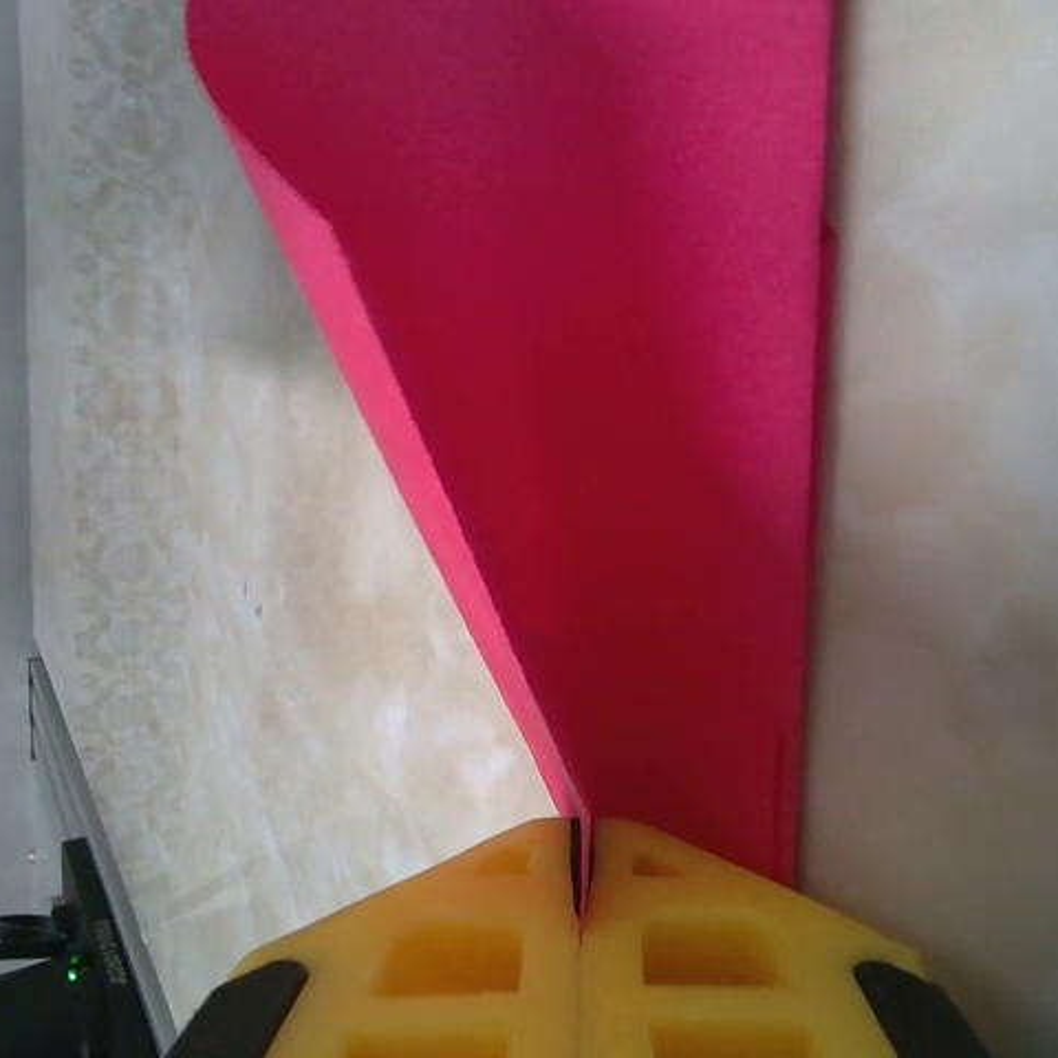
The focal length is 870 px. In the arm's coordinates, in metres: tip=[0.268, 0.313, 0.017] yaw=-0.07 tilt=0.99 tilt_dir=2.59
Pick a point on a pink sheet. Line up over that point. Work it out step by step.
Pink sheet: at (543, 208)
Going straight down, the gripper lands at: (639, 848)
Offset right in the picture ~ 0.004 m
Offset up in the picture ~ 0.066 m
Picture right, in the arm's axes = (cos(yaw), sin(yaw)) = (cos(-0.07), sin(-0.07)) = (0.998, -0.070)
Picture up, in the arm's axes = (-sin(yaw), cos(yaw)) = (0.070, 0.998)
Move = offset right * picture right + offset up * picture up = 0.004 * (0.998, -0.070) + 0.066 * (0.070, 0.998) = (0.009, 0.066) m
Target = tip + move = (0.268, 0.313) + (0.009, 0.066) = (0.277, 0.379) m
Distance to move = sqrt(0.009**2 + 0.066**2) = 0.067 m
Lined up before the move (within 0.02 m)? 0.067 >= 0.02, so no
